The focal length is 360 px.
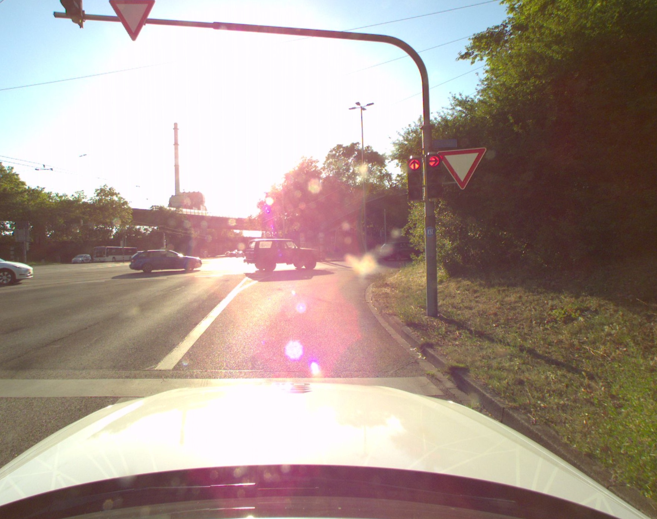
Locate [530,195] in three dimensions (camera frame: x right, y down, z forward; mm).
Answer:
(4408, -1441, 8850)

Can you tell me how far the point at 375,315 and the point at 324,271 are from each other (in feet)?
39.9

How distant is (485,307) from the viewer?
7.48 metres

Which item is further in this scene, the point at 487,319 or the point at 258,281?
the point at 258,281

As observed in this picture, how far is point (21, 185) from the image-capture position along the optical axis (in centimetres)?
6182

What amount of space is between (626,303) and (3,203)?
7179cm

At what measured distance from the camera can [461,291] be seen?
926cm

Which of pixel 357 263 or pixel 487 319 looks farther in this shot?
pixel 357 263

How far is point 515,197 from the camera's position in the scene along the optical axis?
8393mm

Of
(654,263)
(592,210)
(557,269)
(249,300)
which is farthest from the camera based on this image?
(249,300)

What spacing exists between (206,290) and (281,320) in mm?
5959

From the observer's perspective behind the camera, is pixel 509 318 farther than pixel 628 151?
No

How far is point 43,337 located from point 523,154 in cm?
979

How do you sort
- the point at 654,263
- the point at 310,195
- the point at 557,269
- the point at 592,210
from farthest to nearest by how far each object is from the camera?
the point at 310,195, the point at 557,269, the point at 592,210, the point at 654,263

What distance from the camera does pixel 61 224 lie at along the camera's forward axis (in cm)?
5643

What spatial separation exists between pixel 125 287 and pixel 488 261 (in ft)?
42.3

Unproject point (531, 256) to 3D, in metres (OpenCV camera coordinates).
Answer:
(4.09, -0.07, 8.20)

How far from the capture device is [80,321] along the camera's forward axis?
23.5 ft

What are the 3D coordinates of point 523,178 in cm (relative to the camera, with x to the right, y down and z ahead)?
(393, -166, 814)

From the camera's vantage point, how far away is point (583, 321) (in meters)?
5.78

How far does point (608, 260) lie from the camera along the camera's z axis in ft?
24.0

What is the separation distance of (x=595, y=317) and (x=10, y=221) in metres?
70.5

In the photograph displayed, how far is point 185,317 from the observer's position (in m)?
7.64
